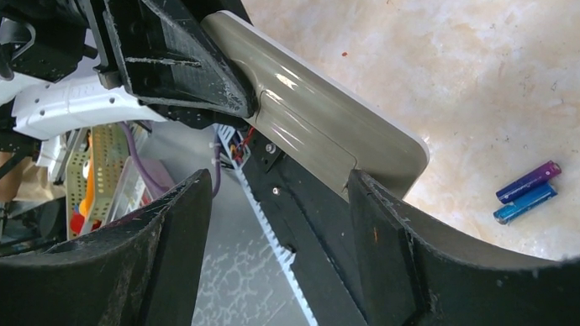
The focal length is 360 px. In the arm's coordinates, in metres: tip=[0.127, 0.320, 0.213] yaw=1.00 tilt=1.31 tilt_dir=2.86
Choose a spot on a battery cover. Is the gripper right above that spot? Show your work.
Battery cover: at (303, 133)
Going straight down, the gripper lands at: (325, 184)
Error right in the picture ~ 0.000 m
Error up in the picture ~ 0.022 m
Picture right, in the arm's axes = (cos(yaw), sin(yaw)) = (cos(1.00), sin(1.00)) = (0.540, 0.841)
Picture up, in the arm's axes = (-sin(yaw), cos(yaw)) = (-0.841, 0.540)
Move = error right * picture right + error up * picture up = 0.000 * (0.540, 0.841) + 0.022 * (-0.841, 0.540) = (-0.019, 0.012) m
Target = tip + move = (0.127, 0.320) + (-0.019, 0.012) = (0.108, 0.332) m
Distance to move = sqrt((-0.019)**2 + 0.012**2) = 0.022 m
Lined up (within 0.02 m)? 0.022 >= 0.02, so no
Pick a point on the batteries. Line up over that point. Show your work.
Batteries: at (529, 192)
Going straight down, the gripper lands at: (325, 184)
Error right in the picture ~ 0.041 m
Error up in the picture ~ 0.007 m (as if seen from straight overhead; perspective puts the point's pixel below the landing spot)
Picture right, in the arm's axes = (cos(yaw), sin(yaw)) = (cos(1.00), sin(1.00)) = (0.540, 0.841)
Picture up, in the arm's axes = (-sin(yaw), cos(yaw)) = (-0.841, 0.540)
Move = error right * picture right + error up * picture up = 0.041 * (0.540, 0.841) + 0.007 * (-0.841, 0.540) = (0.016, 0.038) m
Target = tip + move = (0.127, 0.320) + (0.016, 0.038) = (0.143, 0.358) m
Distance to move = sqrt(0.016**2 + 0.038**2) = 0.041 m
Lined up before the move (within 0.02 m)? 0.041 >= 0.02, so no
